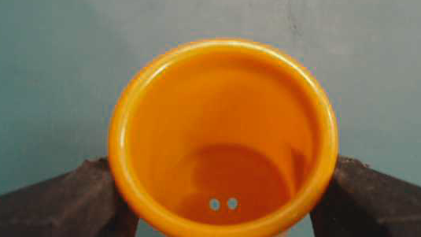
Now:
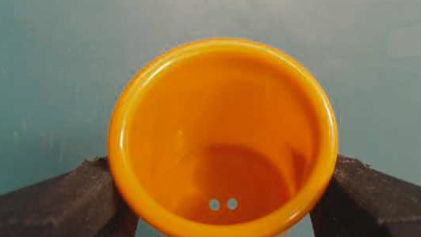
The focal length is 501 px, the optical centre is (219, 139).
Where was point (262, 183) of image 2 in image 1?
moved
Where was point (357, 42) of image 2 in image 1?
[400, 128]
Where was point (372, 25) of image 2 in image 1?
[417, 111]
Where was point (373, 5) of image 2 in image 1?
[418, 87]
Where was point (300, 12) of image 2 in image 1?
[337, 87]
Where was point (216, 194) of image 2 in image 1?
moved
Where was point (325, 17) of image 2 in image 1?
[365, 96]
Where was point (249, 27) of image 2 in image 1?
hidden
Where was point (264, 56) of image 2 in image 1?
moved
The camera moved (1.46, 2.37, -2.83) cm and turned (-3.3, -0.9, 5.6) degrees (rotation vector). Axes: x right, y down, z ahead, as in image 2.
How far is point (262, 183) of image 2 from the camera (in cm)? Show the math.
Same point in image 1: it moved, so can't triangulate
Estimated depth ~ 16.1 cm
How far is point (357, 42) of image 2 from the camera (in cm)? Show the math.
Same point in image 1: (400, 128)
Lens distortion: small
Corrected for the turn = (400, 128) rotated by (3.3, 0.9, -5.6) degrees = (406, 81)
Shift in x = 406 - 357 = 49 px
Pixels from centre = 406 - 219 = 187 px
Depth = (focal length * move right - pixels from centre * move ahead) / shift = (501 * 1.46 - 187 * (-2.83)) / 49 = (731.46 - (-529.21)) / 49 = 1260.67 / 49 = 25.7 cm
